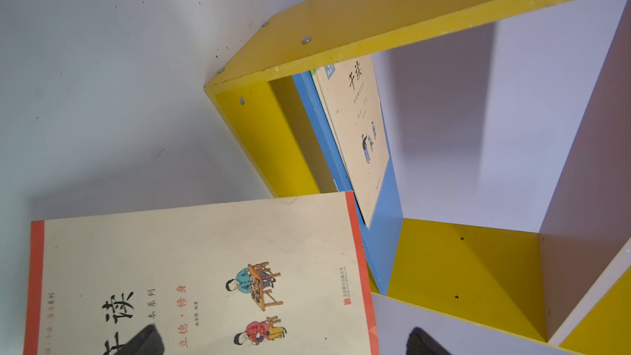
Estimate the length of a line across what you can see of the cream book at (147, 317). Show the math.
True size ≈ 25.4 cm
Opposite edges: (26, 329), (370, 296)
Size in pixels = √((370 − 26)² + (329 − 296)²) = 346 px
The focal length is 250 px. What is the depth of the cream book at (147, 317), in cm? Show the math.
Distance = focal length × true size / size in pixels = 250 × 25.4 / 346 = 18.4 cm
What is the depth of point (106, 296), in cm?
17.3
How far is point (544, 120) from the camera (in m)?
0.520
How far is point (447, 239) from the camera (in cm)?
56.5
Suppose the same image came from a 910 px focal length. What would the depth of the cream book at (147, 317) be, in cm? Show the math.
Distance = focal length × true size / size in pixels = 910 × 25.4 / 346 = 66.8 cm
